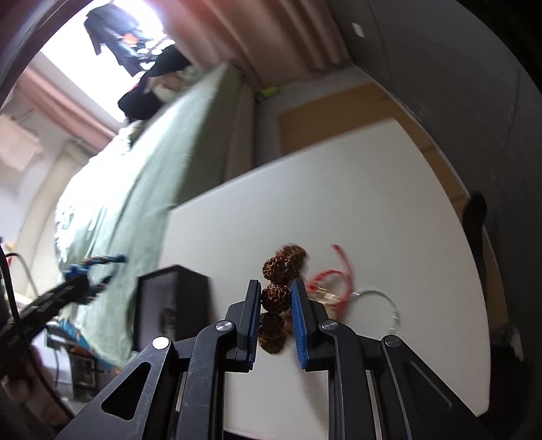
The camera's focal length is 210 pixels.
From the lens, the spot at (270, 345) is about 12 centimeters away.
From the lens, the spot at (450, 288) is about 13 centimeters away.
In this photo, of the spot at (391, 210) and the spot at (269, 229), the more distant one is the spot at (269, 229).
The estimated depth of the spot at (149, 114) from the camera is 140 centimeters.
Of the spot at (279, 243) and the spot at (131, 135), the more distant from the viewpoint is the spot at (131, 135).
Straight-line distance, the spot at (270, 345) to the spot at (149, 114): 204 centimeters.
distance from the spot at (131, 135) to the spot at (269, 229) is roughly 169 centimeters
